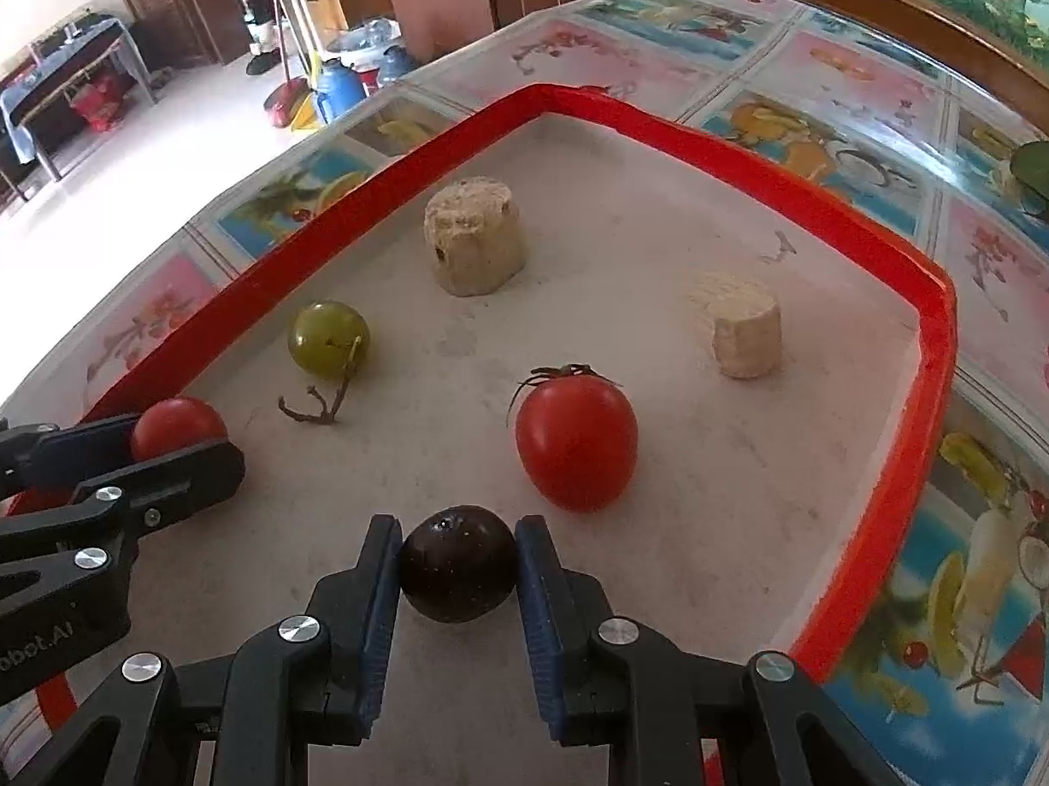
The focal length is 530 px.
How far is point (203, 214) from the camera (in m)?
0.233
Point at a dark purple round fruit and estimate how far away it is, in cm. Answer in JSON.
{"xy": [456, 577], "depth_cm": 10.6}
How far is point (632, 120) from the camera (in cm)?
18.5
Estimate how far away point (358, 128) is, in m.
0.248
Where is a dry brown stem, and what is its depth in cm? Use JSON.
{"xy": [321, 415], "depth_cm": 16.3}
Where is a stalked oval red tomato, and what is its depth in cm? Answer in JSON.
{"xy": [577, 440], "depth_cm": 11.8}
